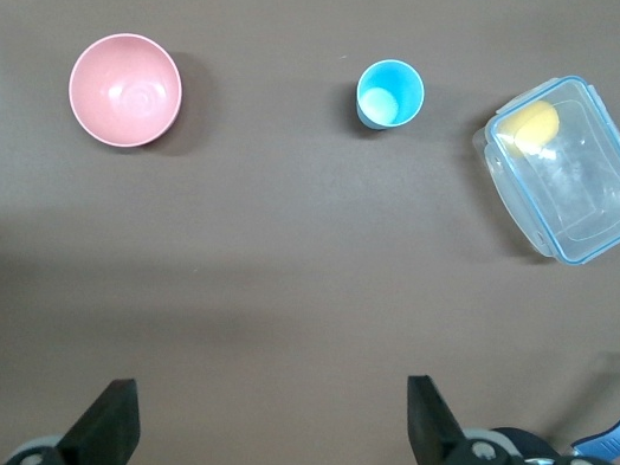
The Euclidean distance from the surface at (x=130, y=193) to the surface at (x=186, y=299) measures 6.2 inches.
The estimated depth of the surface at (x=325, y=15) from the camera is 23.0 inches.
The camera depth at the surface at (x=189, y=462) is 24.2 inches.
Measured in 3D, the distance from the surface at (x=325, y=15) to the surface at (x=305, y=34) is 1.4 inches.
